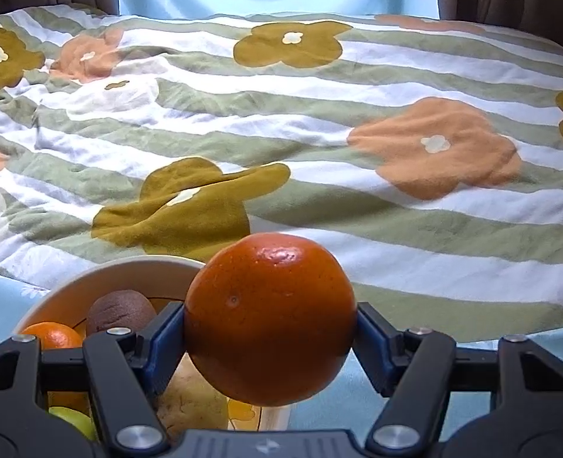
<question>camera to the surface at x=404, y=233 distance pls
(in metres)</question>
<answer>0.572</answer>
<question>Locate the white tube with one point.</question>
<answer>Not found.</answer>
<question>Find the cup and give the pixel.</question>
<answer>No cup in view.</answer>
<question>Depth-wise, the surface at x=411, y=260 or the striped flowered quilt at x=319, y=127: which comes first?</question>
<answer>surface at x=411, y=260</answer>
